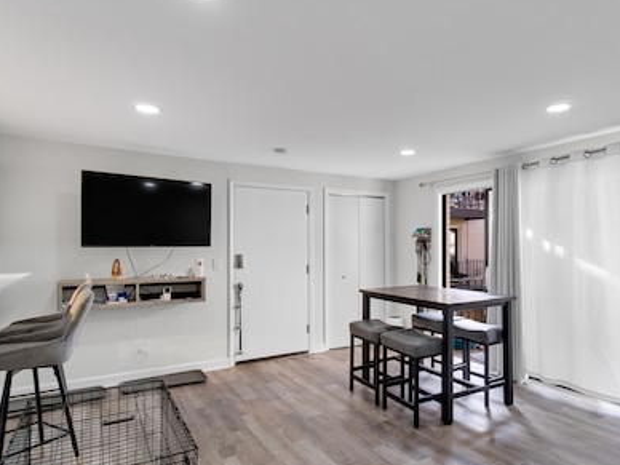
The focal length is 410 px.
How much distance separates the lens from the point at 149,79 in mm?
2723

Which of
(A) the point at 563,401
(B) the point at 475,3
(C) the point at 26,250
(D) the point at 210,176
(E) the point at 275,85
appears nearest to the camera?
(B) the point at 475,3

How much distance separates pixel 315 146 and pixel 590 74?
243 cm

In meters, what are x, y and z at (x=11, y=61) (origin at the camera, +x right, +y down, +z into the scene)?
(-1.58, -0.91, 2.59)

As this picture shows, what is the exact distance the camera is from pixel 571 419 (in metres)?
2.93

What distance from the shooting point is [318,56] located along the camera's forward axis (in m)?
2.29

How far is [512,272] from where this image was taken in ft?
13.1

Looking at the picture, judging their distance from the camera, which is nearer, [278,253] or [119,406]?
[119,406]

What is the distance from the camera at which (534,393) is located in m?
3.53

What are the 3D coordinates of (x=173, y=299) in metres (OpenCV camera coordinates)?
(-1.38, 0.72, 4.51)

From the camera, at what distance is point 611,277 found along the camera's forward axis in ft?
10.4

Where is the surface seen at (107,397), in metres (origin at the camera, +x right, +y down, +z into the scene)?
(-1.79, 1.51, 3.92)

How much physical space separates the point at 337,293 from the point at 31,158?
11.5 ft

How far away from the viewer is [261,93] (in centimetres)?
285

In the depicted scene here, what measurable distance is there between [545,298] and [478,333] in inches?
33.9

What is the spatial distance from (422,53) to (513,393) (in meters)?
3.09

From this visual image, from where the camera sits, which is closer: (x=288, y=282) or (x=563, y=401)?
(x=563, y=401)

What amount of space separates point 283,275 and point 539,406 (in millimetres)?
3174

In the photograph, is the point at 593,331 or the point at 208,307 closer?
the point at 593,331

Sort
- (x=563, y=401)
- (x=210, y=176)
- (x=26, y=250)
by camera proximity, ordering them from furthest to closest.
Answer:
(x=210, y=176)
(x=26, y=250)
(x=563, y=401)

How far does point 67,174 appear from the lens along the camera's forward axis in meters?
4.31

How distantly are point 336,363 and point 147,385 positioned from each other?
6.54 feet

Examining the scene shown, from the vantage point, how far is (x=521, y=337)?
390 cm
